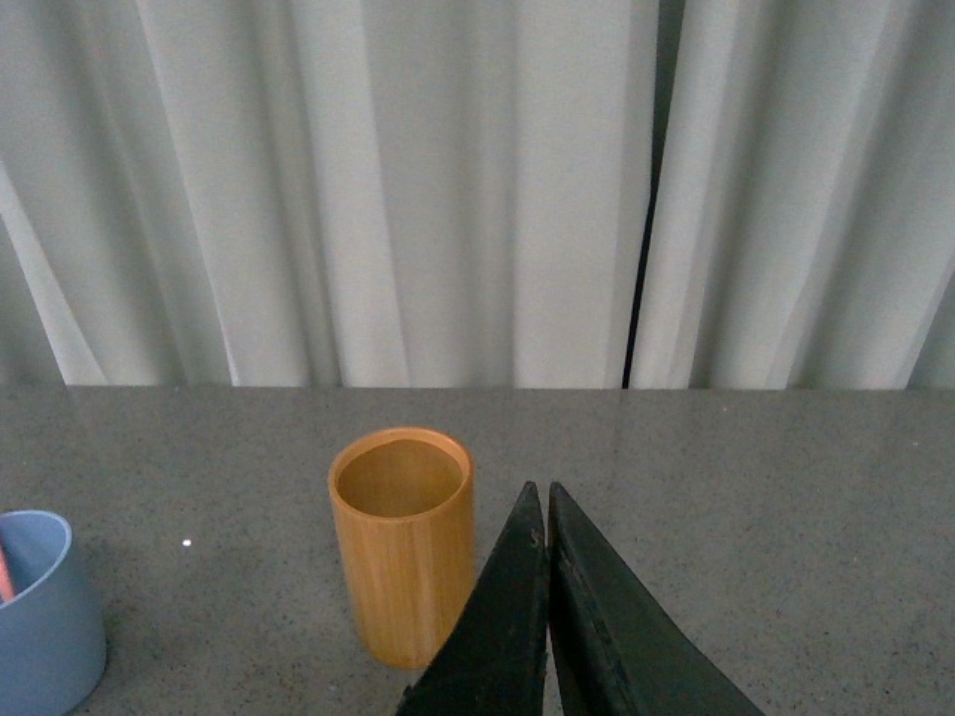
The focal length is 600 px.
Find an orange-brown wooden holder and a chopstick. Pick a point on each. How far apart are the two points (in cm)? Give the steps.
Orange-brown wooden holder: pixel (403, 481), depth ≈ 37.5 cm
Chopstick: pixel (5, 575), depth ≈ 33.9 cm
Difference in the image plane ≈ 23.1 cm
Depth difference = 37.5 − 33.9 = 3.6 cm
Straight-line distance = √(difference in the image plane² + depth difference²) = √(23.1² + 3.6²) = 23.4 cm
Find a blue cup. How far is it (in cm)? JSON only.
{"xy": [51, 625], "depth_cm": 30.9}
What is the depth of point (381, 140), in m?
0.51
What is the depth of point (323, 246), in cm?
60.2
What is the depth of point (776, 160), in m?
0.55
